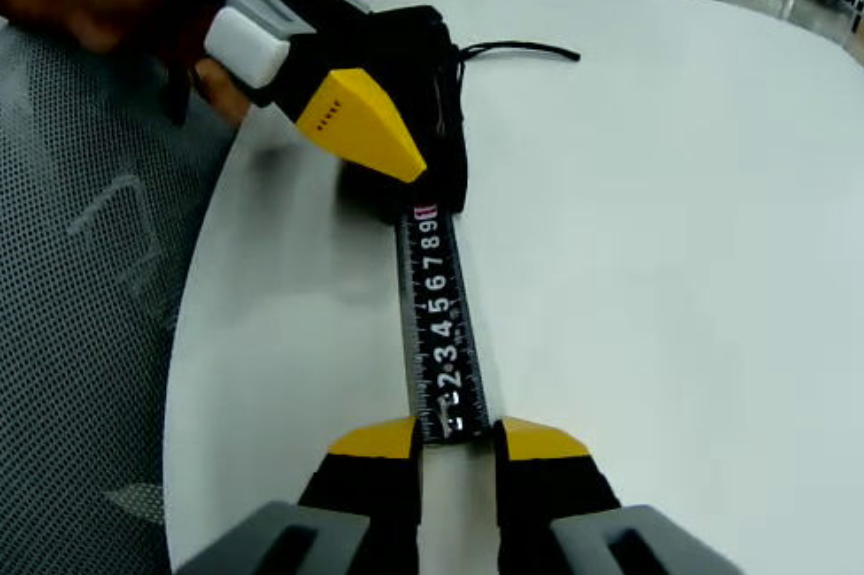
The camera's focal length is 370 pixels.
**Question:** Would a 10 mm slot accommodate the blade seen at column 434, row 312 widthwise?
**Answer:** No

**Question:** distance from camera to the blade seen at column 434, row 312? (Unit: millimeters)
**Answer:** 140 mm

